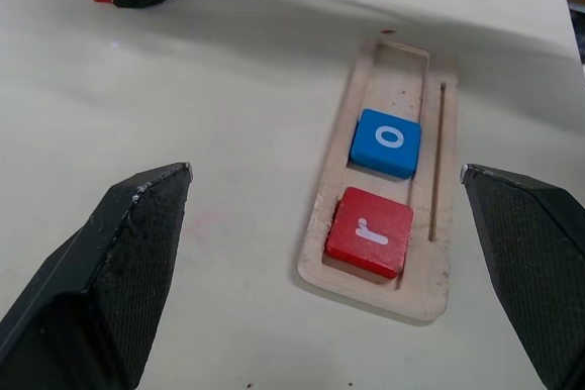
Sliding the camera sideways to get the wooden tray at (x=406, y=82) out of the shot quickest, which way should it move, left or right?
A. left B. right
A
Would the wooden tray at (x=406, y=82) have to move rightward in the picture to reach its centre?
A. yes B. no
B
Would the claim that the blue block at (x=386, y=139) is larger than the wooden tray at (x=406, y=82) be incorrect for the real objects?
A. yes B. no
A
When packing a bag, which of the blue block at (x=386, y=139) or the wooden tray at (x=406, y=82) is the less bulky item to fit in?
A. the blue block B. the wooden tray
A
